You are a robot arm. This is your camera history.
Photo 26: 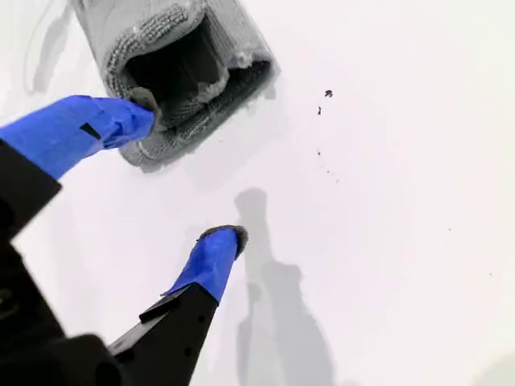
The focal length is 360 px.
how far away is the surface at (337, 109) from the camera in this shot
~166 mm.

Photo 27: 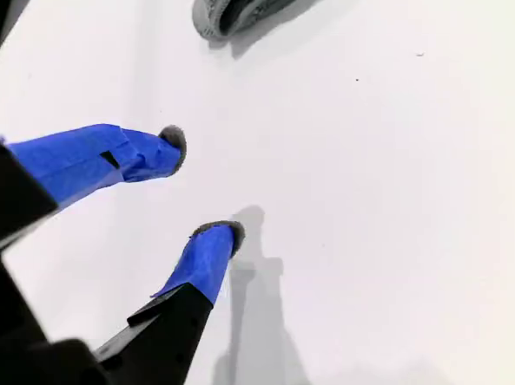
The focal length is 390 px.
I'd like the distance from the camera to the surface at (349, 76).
~143 mm.

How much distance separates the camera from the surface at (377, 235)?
~123 mm.

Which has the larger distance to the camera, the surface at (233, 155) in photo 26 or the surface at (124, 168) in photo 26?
The surface at (124, 168) in photo 26.

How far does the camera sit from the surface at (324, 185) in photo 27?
~139 mm.

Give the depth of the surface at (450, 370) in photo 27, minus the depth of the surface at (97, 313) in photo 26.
-134 mm.

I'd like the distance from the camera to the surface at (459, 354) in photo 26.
~127 mm.

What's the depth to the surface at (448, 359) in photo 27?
~103 mm.

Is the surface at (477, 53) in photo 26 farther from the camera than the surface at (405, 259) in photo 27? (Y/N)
Y.

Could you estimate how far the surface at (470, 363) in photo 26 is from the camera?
~125 mm.

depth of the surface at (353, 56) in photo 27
~143 mm.

